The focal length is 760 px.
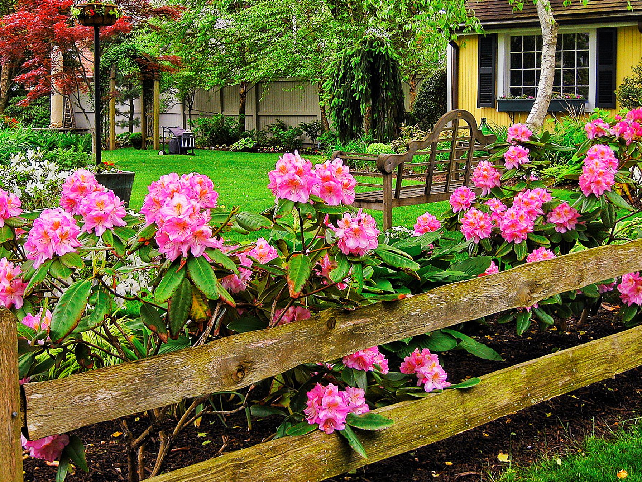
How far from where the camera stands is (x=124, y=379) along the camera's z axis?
1.86 m

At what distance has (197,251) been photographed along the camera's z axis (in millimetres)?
1920

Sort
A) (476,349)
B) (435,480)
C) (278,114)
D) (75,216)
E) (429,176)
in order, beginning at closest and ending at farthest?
(75,216)
(435,480)
(476,349)
(429,176)
(278,114)

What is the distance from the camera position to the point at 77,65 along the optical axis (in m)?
19.7

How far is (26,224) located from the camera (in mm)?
2106

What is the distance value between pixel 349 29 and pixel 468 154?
12.2 m

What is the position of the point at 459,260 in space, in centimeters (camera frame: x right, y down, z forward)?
(72, 10, 395)

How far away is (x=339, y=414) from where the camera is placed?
230 cm

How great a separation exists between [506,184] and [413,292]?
1.29 metres

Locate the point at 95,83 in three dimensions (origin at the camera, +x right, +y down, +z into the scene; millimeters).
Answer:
(-3187, -2225, 10747)

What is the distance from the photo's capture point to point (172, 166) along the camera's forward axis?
1464 centimetres

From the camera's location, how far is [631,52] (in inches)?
591

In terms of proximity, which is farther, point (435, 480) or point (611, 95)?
point (611, 95)

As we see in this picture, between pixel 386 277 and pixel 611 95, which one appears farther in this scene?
pixel 611 95

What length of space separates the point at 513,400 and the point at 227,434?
1081mm

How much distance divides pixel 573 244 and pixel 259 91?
62.2 ft

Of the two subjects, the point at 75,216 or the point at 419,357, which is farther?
the point at 419,357

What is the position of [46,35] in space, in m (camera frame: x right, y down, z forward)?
(-5.29, -3.97, 14.65)

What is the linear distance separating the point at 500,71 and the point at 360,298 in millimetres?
14810

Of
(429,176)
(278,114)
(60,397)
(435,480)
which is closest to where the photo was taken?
(60,397)

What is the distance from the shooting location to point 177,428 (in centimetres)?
228

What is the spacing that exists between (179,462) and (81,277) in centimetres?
76

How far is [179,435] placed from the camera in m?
2.88
